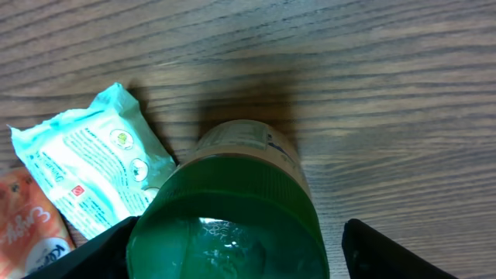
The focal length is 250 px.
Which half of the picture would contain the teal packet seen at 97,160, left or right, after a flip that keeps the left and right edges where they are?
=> left
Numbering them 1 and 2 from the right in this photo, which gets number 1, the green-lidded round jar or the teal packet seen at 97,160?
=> the green-lidded round jar
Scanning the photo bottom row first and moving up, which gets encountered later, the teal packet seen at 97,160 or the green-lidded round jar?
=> the teal packet
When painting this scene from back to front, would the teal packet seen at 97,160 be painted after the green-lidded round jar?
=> no
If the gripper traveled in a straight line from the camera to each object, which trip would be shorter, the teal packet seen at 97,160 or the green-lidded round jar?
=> the green-lidded round jar
